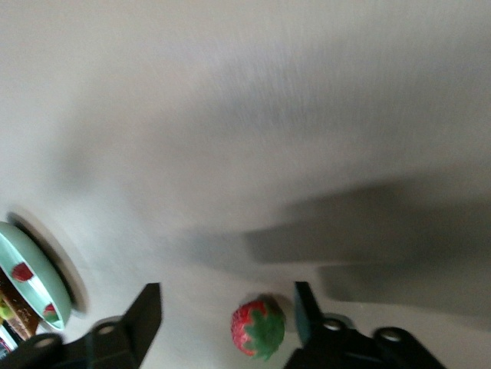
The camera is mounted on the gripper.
Input: side-to-side offset of the strawberry at 258,323 from fingertips
Give it in centimeters.
Output: Right 1.7 cm.
Input: Ignoring left-right and up-down, how far ahead of the fingers along the gripper's pointing direction is the plate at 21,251, in centimeters?
Output: 21.8 cm.
Input: Left/right offset of the plate with respect to the end effector, in centimeters?
Output: Left 28.3 cm.
Input: I need the approach-axis distance from the fingertips to the strawberry at 258,323. Give it in centimeters.
Output: 1.1 cm.
